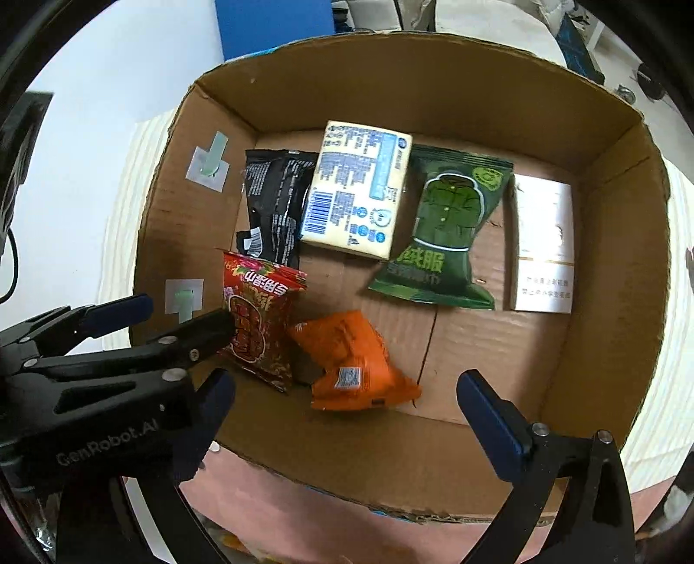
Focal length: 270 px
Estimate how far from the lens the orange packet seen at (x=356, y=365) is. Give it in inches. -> The orange packet seen at (x=356, y=365) appears at a camera distance of 6.2 in.
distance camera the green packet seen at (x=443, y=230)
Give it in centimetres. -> The green packet seen at (x=443, y=230) has a depth from the camera of 13.8 cm.
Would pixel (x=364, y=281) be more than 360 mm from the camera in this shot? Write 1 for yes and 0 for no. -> 0
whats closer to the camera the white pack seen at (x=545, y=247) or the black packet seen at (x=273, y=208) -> Depth-wise, of the white pack seen at (x=545, y=247) and the black packet seen at (x=273, y=208), the nearer is the white pack.
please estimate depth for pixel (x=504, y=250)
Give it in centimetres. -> The camera is separated from pixel (x=504, y=250) by 16.4 cm.
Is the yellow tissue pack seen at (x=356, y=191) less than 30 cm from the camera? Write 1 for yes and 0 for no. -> 1
